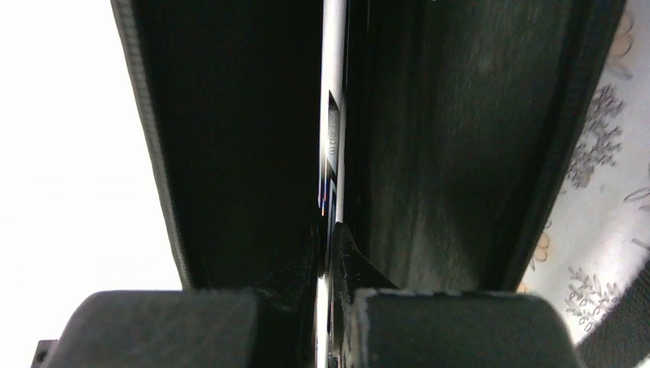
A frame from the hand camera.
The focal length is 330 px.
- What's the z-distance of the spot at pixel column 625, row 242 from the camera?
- 12.7 cm
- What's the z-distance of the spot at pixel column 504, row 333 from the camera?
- 3.1 cm
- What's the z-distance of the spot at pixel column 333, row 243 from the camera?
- 11.3 cm
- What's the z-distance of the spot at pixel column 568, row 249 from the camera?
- 15.0 cm
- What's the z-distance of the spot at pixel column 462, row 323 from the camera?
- 3.2 cm
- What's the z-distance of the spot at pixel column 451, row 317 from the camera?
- 3.2 cm
